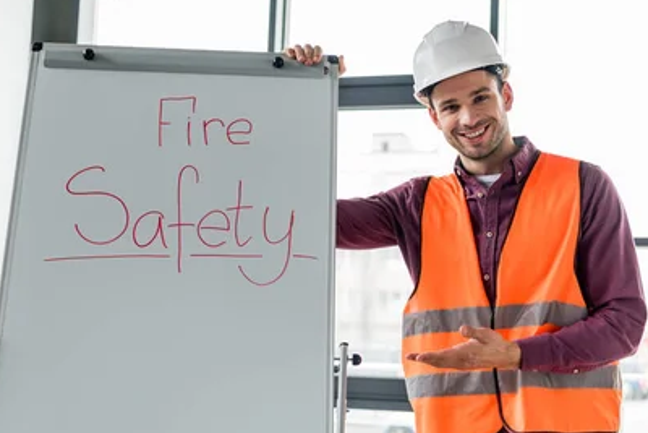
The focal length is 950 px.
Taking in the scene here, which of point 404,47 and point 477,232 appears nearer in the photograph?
point 477,232

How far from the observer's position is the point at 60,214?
1.87 metres

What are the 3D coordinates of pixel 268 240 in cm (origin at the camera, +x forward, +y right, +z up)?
(184, -11, -5)

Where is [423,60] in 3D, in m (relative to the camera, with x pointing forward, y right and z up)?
(1.98, 0.21, 0.33)

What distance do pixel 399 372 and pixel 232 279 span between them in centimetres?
115

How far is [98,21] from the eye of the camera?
3273 mm

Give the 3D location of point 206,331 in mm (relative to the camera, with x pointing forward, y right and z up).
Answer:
(1799, -221, -217)

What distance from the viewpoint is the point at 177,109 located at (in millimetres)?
1936

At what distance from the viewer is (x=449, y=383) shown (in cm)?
185

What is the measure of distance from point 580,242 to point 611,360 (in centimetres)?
24

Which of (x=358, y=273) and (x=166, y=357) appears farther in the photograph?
(x=358, y=273)

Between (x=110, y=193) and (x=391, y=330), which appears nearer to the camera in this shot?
(x=110, y=193)

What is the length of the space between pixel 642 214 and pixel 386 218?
3.26 ft

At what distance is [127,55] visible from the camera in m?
1.98

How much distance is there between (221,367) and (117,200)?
39 centimetres

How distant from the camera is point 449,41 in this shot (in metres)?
1.94

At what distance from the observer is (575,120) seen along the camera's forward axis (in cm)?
277

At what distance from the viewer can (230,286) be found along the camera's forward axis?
1.82 meters

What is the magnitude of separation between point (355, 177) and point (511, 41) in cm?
63

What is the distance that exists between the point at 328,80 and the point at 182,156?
339mm

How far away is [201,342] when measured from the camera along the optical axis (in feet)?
5.88
